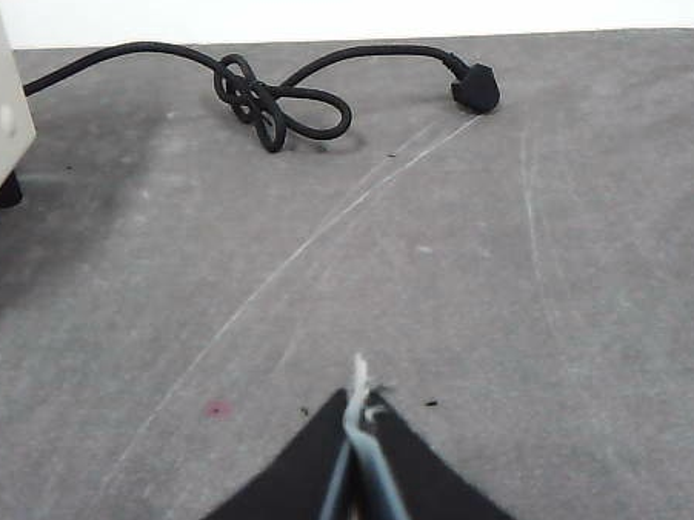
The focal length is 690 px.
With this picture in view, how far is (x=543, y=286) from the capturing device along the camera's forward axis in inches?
13.84

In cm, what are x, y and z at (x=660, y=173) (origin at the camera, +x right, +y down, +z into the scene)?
(20.5, -5.7, 45.3)

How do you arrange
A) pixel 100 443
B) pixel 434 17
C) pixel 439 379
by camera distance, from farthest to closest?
pixel 434 17 > pixel 439 379 > pixel 100 443

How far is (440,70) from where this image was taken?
63.6 centimetres

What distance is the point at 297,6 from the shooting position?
0.710 meters

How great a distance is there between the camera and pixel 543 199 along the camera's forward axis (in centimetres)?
42.9

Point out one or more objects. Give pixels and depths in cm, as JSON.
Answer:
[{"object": "plug", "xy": [477, 86], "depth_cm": 53.6}]

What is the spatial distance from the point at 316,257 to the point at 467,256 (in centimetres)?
8.2

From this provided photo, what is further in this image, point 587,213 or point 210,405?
point 587,213

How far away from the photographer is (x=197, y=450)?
0.268 meters

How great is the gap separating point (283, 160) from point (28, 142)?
161mm

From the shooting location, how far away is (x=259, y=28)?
722 millimetres

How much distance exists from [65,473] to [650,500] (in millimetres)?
213

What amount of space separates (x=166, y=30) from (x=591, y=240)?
515mm

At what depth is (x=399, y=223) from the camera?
40.8 centimetres

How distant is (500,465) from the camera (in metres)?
0.258

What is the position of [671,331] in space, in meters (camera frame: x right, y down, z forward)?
(0.150, 0.033, 0.319)
